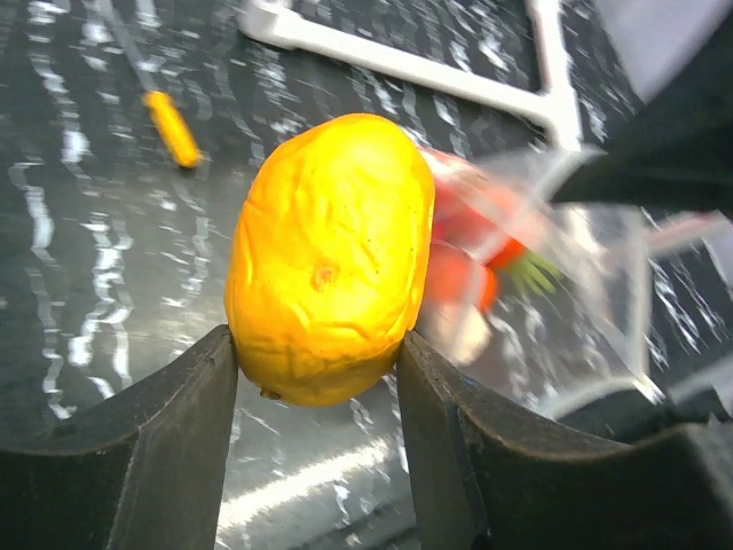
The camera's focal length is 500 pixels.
Question: Identify whichever of the point at (x=203, y=183) and the yellow-orange oblong fruit located at (x=329, y=258) lies farther from the camera.
Answer: point at (x=203, y=183)

Question: Quick one: the point at (x=411, y=313) or the point at (x=707, y=307), which is farther out from the camera?
Answer: point at (x=707, y=307)

Question: Estimate how far from the lens the point at (x=143, y=112) is. Use centimetres. Digits only.
Answer: 40.1

Question: How far away from the viewer does the point at (x=267, y=132) sit in centimetres? Digits only.
Answer: 44.8

Question: Find the distance between the point at (x=473, y=89) and the camera. Use centimetres. Digits only.
Answer: 54.9

Question: Give the 3D distance separating the point at (x=203, y=183) and the point at (x=143, y=112). Use centimetres. Digits only.
Answer: 7.8

Question: So how far is the point at (x=707, y=307) from the yellow-orange oblong fruit located at (x=329, y=258) in centimetres? Digits only.
Answer: 69.5

